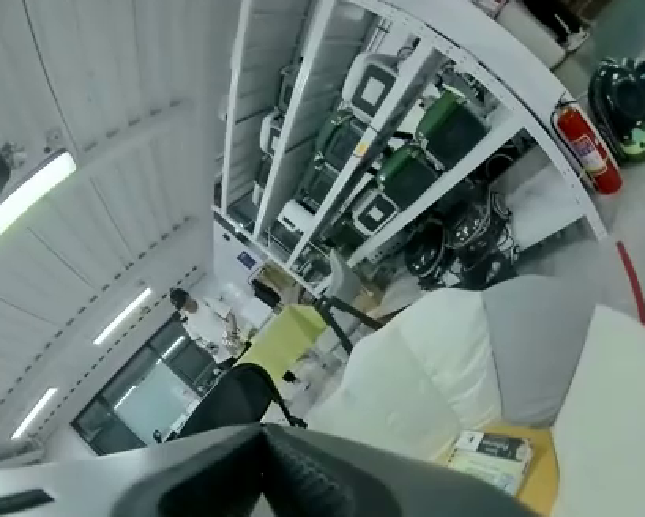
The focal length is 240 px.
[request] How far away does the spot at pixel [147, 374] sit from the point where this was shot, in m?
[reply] 3.143 meters, roughly.
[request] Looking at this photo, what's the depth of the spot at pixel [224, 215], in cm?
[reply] Approximately 233.6 centimeters.
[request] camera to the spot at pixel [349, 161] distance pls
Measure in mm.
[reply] That's 1322 millimeters.
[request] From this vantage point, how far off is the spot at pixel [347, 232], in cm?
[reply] Somewhere near 188.3 centimeters.
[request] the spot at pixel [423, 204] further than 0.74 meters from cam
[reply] Yes.
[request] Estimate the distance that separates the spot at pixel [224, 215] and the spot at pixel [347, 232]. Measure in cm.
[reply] Just about 129.5 centimeters.
